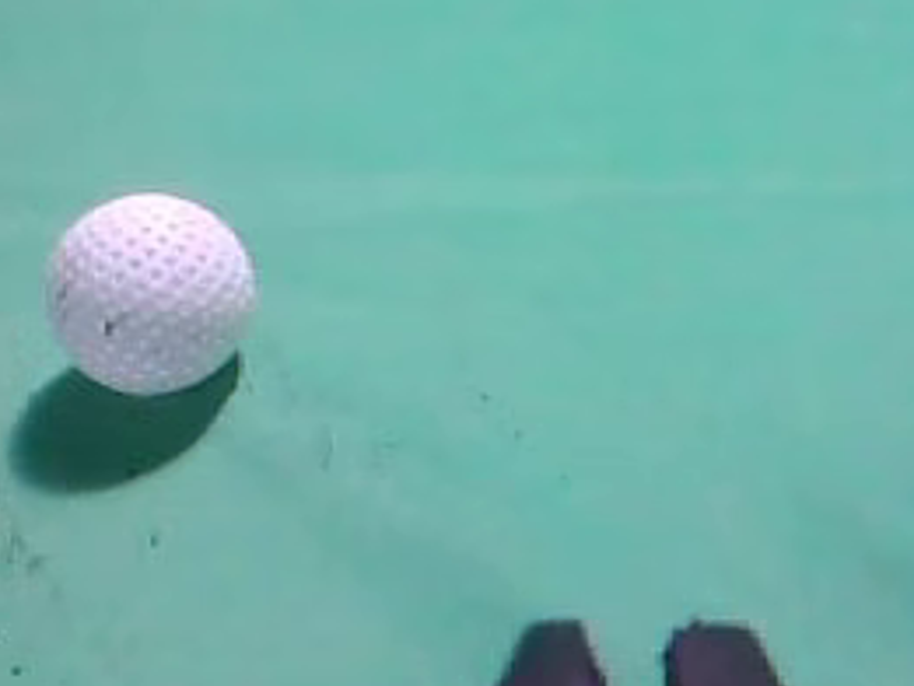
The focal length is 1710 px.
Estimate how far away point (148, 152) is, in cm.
42.0
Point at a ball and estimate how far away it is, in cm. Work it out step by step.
Position in the image: (155, 288)
Endpoints: (47, 295), (257, 295)
Span in the image = 257 - 47 = 210 px
Actual span ≈ 3.9 cm
Distance = focal length · actual span / span in the image = 1710 · 3.9 / 210 = 31.8 cm
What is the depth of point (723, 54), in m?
0.43
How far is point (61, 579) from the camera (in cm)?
30.7
